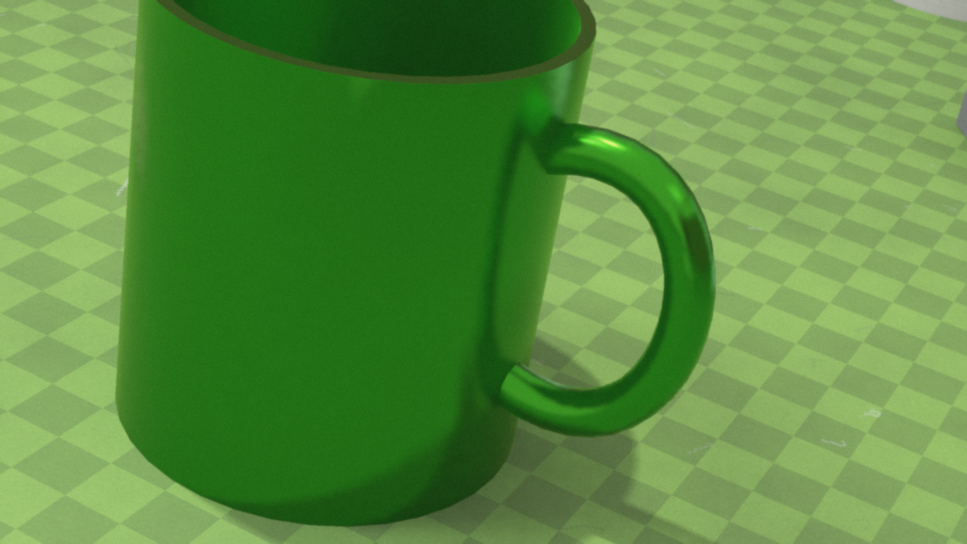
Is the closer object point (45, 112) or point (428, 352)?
point (428, 352)

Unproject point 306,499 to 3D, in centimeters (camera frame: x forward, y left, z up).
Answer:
(32.4, 3.5, -4.4)

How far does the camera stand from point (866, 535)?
0.354 meters

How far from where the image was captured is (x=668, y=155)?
0.510m

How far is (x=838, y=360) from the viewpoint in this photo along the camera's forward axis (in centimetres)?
41.7

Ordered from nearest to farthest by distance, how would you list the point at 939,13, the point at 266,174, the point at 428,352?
the point at 266,174 < the point at 428,352 < the point at 939,13

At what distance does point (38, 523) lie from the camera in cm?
31.5

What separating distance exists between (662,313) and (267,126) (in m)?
0.082

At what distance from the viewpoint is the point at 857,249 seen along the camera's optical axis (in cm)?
47.4

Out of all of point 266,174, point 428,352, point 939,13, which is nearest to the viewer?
point 266,174

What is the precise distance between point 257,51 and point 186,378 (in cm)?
7.1

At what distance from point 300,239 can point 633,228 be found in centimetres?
18.2

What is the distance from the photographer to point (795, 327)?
42.8 centimetres

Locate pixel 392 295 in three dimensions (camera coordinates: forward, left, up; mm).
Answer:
(304, 17, -4)

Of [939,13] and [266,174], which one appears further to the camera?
[939,13]

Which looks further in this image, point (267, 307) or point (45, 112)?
point (45, 112)

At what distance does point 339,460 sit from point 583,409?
4.9cm

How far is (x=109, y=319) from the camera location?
1.248 feet

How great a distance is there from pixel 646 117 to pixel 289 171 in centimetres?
25.9

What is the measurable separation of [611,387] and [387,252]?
57 millimetres

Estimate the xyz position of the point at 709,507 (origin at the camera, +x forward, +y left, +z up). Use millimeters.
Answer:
(354, -48, -50)

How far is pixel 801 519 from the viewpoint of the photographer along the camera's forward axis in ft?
1.165

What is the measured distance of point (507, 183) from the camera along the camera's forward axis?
303 mm
